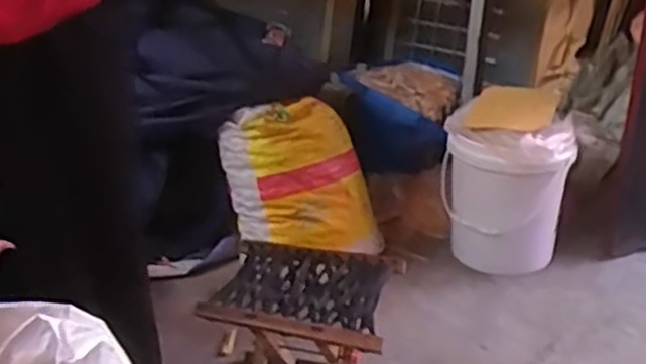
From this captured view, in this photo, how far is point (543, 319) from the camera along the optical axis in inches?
69.58

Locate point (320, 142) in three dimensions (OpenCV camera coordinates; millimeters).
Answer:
(-5, -95, 1852)

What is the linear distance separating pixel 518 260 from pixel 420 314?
1.007ft

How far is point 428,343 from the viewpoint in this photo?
1676mm

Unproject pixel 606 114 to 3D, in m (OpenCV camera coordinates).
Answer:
(0.859, -0.205, 2.341)

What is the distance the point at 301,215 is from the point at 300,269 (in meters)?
0.475

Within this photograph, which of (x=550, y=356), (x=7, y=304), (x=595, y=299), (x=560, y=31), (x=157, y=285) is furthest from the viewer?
(x=560, y=31)

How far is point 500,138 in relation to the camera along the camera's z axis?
1.784 m

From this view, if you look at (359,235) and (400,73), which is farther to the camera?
(400,73)

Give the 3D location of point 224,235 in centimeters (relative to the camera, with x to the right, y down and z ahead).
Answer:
(-28.3, 15.3, 217.4)

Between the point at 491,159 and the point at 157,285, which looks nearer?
the point at 491,159

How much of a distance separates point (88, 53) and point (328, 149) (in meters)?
0.762

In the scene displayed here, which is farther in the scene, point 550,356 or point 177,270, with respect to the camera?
point 177,270

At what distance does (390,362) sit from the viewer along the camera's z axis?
1623 millimetres

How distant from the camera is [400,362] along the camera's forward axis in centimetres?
163.0

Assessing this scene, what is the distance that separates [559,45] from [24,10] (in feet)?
6.199

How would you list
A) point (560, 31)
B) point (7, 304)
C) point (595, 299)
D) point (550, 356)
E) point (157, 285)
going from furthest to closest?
point (560, 31), point (157, 285), point (595, 299), point (550, 356), point (7, 304)

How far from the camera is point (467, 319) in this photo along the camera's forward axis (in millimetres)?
1752

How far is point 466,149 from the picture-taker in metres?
1.813

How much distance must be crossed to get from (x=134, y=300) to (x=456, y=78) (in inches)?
50.46

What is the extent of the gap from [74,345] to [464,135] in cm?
107.5

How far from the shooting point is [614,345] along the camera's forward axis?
168.3cm

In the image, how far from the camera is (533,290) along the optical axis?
1869 mm
